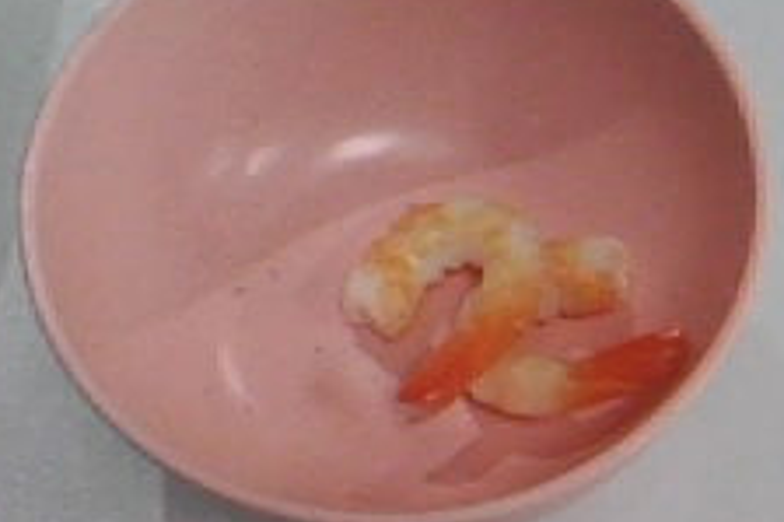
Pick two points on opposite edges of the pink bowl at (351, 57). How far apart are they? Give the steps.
Actual span ≈ 13.3 cm
Edges: (22, 215), (761, 215)
Span in pixels = 761 - 22 = 739 px
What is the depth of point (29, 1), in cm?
40.2
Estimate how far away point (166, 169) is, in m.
0.342
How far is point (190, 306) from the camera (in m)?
0.345
